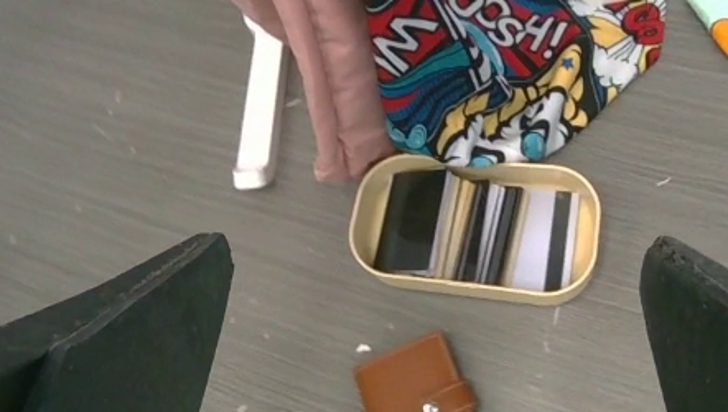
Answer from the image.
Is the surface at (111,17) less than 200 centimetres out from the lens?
Yes.
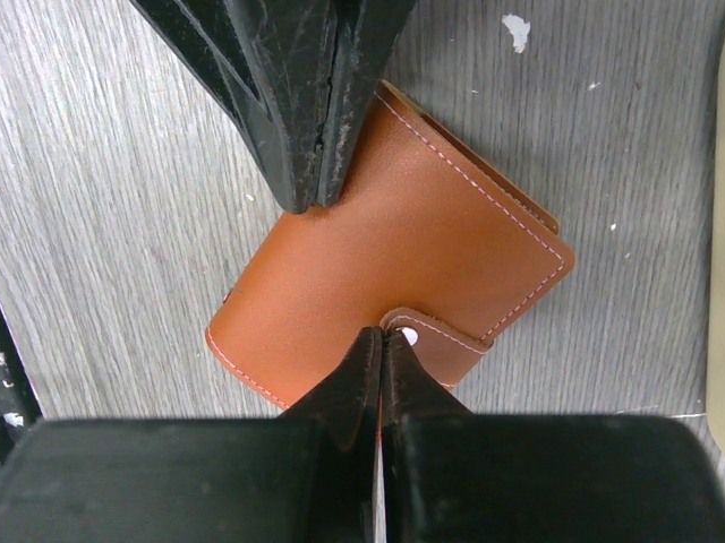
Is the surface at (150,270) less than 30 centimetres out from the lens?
Yes.
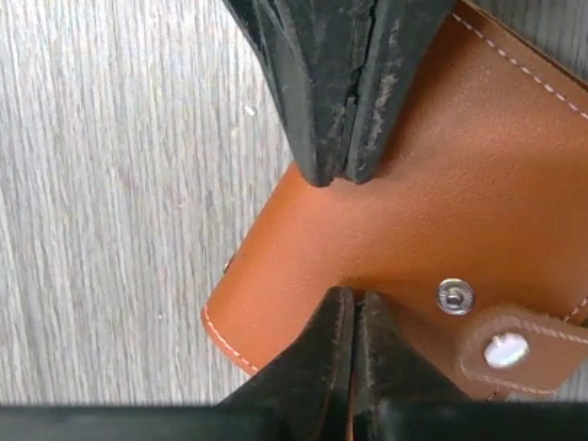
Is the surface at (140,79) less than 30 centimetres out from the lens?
Yes.
